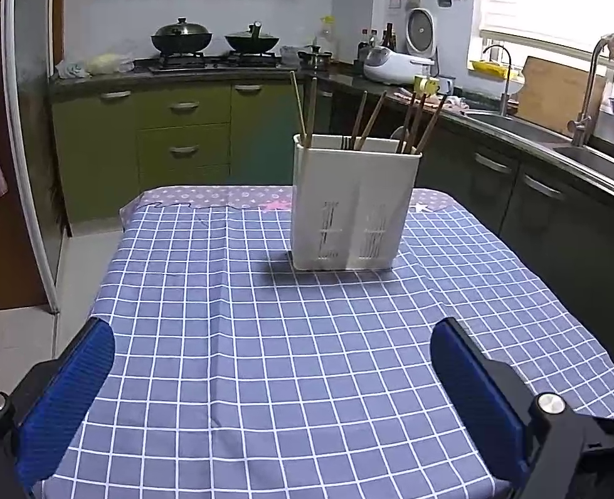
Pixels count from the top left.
Could you estimate how far the white slotted utensil holder at pixel column 357, row 207 is from the camera? Answer in a sentence. Answer: The camera sees the white slotted utensil holder at pixel column 357, row 207 at a depth of 0.447 m.
Could you estimate how far the blue checked tablecloth at pixel column 275, row 370 is from the camera? Answer in a sentence. Answer: The camera sees the blue checked tablecloth at pixel column 275, row 370 at a depth of 0.345 m.
Could you estimate how far the surface at column 67, row 135 is from the camera? Answer in a sentence. Answer: The camera sees the surface at column 67, row 135 at a depth of 1.481 m.
Could you estimate how far the surface at column 258, row 69 is from the camera? Answer in a sentence. Answer: The camera sees the surface at column 258, row 69 at a depth of 1.781 m.
Could you estimate how far the surface at column 374, row 354 is from the camera? Answer in a sentence. Answer: The camera sees the surface at column 374, row 354 at a depth of 0.374 m.
